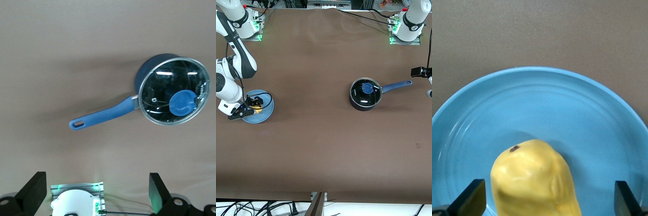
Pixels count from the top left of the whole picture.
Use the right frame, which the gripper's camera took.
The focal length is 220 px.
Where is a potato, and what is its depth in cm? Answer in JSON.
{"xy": [535, 190], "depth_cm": 14.4}
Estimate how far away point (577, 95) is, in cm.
17.6
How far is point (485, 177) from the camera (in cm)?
19.2
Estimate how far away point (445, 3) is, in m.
0.179
